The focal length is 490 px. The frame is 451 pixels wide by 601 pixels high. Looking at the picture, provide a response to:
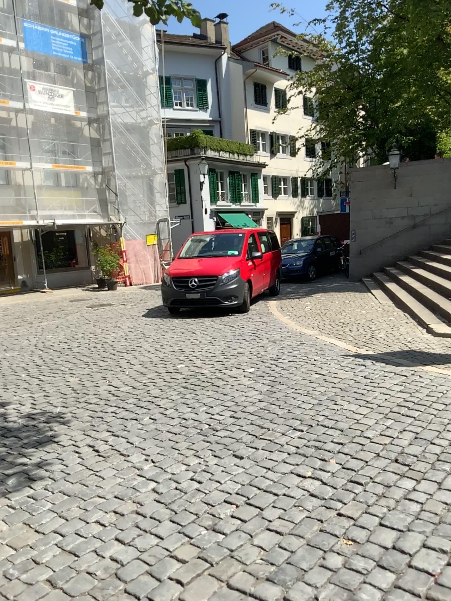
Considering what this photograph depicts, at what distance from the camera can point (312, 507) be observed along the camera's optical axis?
9.14 ft

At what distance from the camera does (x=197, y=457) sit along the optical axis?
3.50 m

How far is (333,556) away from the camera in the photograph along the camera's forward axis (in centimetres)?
233

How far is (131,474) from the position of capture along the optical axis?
331 cm

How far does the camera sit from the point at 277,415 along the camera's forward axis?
4191 mm

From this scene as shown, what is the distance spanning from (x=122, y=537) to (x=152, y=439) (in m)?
1.29

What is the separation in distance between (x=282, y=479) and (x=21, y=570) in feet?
5.09

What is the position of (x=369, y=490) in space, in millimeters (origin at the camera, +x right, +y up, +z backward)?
(851, -1148, -2955)

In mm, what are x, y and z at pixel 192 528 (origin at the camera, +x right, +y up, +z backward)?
(-180, -1220, -2627)

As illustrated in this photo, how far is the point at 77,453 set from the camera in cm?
368

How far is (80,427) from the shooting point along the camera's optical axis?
13.5ft

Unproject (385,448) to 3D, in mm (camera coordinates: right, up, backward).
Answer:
(1129, -1065, -3514)

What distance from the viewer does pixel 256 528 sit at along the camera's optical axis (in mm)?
2602

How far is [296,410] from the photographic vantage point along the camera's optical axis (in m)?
4.26

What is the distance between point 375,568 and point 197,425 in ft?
6.86
